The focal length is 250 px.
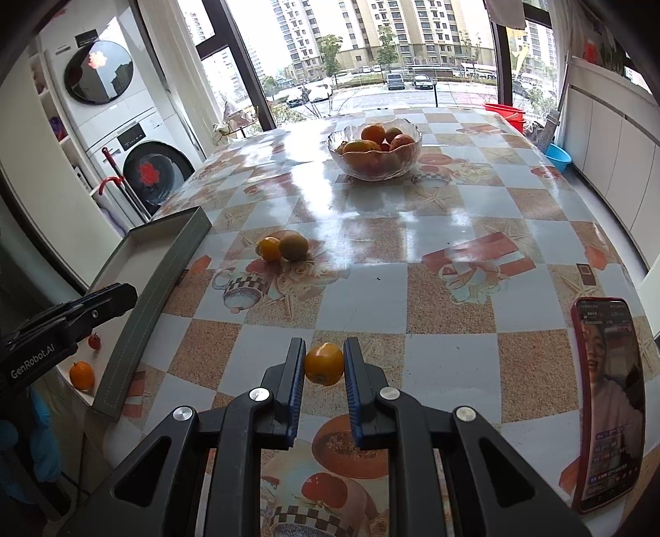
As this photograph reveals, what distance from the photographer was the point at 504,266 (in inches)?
6.78

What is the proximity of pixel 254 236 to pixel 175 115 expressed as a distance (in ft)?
6.492

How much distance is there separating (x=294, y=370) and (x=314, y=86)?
310.0 cm

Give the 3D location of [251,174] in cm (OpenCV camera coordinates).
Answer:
(-13.2, -19.6, 42.0)

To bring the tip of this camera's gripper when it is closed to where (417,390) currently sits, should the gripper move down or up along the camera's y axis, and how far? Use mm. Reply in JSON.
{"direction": "down", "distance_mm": 30}

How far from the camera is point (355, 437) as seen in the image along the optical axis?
0.227 ft

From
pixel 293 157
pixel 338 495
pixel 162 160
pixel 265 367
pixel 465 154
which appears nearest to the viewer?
pixel 338 495

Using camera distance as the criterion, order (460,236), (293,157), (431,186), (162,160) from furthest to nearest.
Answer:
(162,160), (293,157), (431,186), (460,236)

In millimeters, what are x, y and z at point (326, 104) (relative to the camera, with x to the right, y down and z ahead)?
(32, -1978, 2313)

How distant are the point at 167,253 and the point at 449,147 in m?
0.423

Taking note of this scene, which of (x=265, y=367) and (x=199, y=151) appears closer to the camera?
(x=265, y=367)

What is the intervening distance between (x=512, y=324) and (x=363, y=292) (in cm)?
11.9

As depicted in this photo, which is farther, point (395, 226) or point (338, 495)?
point (395, 226)

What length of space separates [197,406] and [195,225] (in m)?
0.233

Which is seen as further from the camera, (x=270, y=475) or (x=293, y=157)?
(x=293, y=157)

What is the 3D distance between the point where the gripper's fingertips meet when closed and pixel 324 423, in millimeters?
52

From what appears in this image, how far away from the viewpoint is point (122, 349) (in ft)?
0.615

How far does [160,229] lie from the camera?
35.5cm

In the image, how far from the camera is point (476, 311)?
0.521 ft

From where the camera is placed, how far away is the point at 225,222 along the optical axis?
0.331m

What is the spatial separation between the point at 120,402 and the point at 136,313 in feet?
0.318

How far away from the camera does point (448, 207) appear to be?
23.4 centimetres

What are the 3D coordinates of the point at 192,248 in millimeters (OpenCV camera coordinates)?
(-172, -45, 300)

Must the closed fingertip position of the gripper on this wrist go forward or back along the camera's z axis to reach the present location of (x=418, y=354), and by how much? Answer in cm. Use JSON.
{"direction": "forward", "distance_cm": 2.4}

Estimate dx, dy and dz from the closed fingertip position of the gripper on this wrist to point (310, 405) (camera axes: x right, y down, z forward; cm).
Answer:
(-1.0, 4.3, 2.1)

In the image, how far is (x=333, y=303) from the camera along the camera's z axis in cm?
19.8

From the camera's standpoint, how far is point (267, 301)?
0.217 meters
